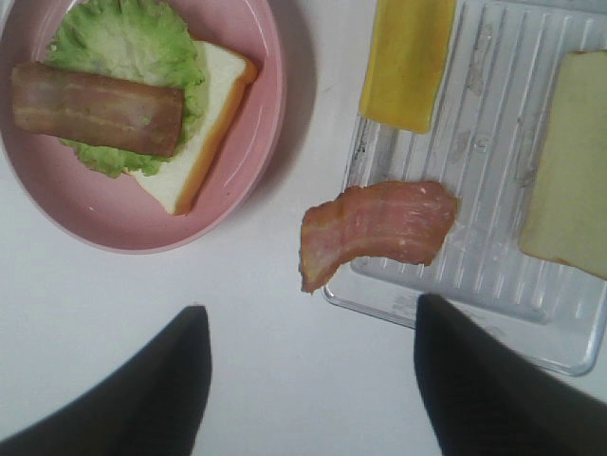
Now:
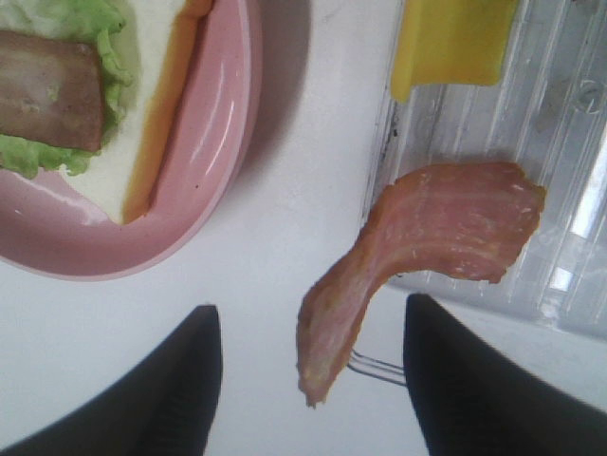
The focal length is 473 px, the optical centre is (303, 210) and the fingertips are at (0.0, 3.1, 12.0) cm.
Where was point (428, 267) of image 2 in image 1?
[384, 254]
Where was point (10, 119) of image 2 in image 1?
[112, 135]
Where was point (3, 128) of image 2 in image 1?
[105, 141]
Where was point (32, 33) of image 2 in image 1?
[142, 82]
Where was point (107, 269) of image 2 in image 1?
[154, 245]
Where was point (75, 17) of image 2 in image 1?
[173, 74]
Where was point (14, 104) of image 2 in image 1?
[118, 125]
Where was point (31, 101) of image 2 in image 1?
[130, 124]
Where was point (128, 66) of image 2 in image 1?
[201, 106]
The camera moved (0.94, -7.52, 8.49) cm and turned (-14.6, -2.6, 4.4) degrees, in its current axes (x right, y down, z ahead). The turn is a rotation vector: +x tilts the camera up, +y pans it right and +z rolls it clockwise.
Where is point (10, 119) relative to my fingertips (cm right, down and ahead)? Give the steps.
Same point in image 1: (112, 135)
Lens distortion: small
Without the rotation = (112, 135) rotated by (14.6, 2.6, -4.4) degrees = (114, 22)
Disparity in x = 114 - 10 = 104 px
Pixels from centre = 114 - 303 = -189 px
Depth = (focal length · move right - pixels from centre · move ahead) / disparity = (473 · 0.94 - (-189) · 8.49) / 104 = (444.62 - (-1604.61)) / 104 = 2049.23 / 104 = 19.7 cm
Right of the camera ≈ -12.1 cm
Down from the camera ≈ -3.7 cm
From the fingertips = (right, down, depth) - fingertips = (-12.1, -3.7, 19.7) - (0.0, 3.1, 12.0) = (-12.1, -6.8, 7.7) cm
Would closing now pinch that exact spot? no
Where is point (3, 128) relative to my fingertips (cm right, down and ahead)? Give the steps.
Same point in image 1: (105, 141)
Lens distortion: small
Without the rotation = (105, 141) rotated by (14.6, 2.6, -4.4) degrees = (108, 29)
Disparity in x = 108 - 3 = 105 px
Pixels from centre = 108 - 303 = -195 px
Depth = (focal length · move right - pixels from centre · move ahead) / disparity = (473 · 0.94 - (-195) · 8.49) / 105 = (444.62 - (-1655.55)) / 105 = 2100.17 / 105 = 20.0 cm
Right of the camera ≈ -12.5 cm
Down from the camera ≈ -3.4 cm
From the fingertips = (right, down, depth) - fingertips = (-12.5, -3.4, 20.0) - (0.0, 3.1, 12.0) = (-12.5, -6.5, 8.0) cm
Would closing now pinch that exact spot? no
